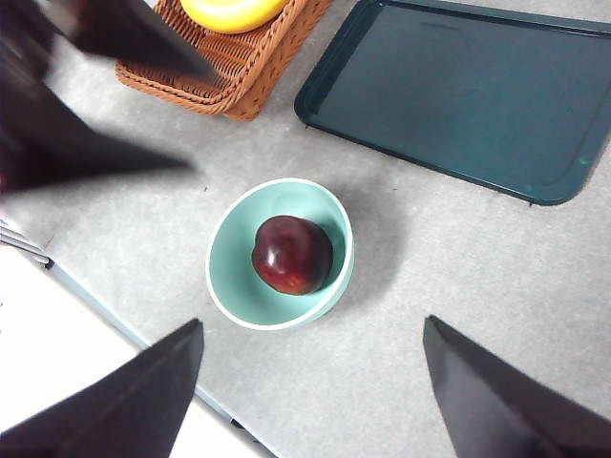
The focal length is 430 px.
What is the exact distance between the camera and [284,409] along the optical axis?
0.330 metres

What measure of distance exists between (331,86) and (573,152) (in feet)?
0.736

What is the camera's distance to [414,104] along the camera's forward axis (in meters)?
0.388

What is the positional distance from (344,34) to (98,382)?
440 millimetres

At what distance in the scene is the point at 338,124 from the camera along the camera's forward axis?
41.0cm

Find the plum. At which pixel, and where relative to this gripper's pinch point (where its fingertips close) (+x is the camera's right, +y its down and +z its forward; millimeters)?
[291,254], offset (-17, -10, 191)

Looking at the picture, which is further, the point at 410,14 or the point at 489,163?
the point at 410,14

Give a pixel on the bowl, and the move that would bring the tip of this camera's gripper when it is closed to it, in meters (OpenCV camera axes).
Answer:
(230, 272), offset (-0.069, 0.007, 0.229)

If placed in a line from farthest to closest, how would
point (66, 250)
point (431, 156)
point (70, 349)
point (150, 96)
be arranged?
point (150, 96), point (66, 250), point (70, 349), point (431, 156)

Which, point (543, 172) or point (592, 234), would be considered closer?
point (592, 234)

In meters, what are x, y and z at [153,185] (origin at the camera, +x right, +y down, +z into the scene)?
(-0.177, -0.047, 0.477)

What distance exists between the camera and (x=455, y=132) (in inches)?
14.24

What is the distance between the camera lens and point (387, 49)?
0.425m

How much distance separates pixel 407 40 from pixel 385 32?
0.027 metres

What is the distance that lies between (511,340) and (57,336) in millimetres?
423

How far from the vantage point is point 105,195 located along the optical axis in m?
0.500

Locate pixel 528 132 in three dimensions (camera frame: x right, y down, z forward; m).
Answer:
(0.168, -0.075, 0.338)

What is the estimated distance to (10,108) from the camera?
0.149 meters

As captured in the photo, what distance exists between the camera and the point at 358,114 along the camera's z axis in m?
0.407
